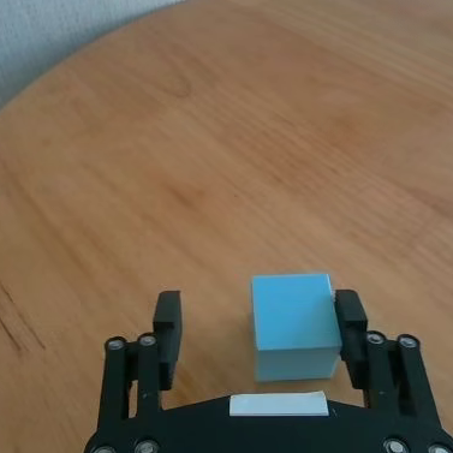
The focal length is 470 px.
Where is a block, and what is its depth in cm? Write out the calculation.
Pixel: (294, 315)
Edges: (293, 274), (299, 379)
Size in the image = sqrt((299 - 293)^2 + (379 - 274)^2) = 105 px
Real size ≈ 4.1 cm
Depth = focal length * real size / size in the image = 470 * 4.1 / 105 = 18.4 cm
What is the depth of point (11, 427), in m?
0.18
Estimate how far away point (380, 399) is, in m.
0.13
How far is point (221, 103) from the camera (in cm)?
30.8
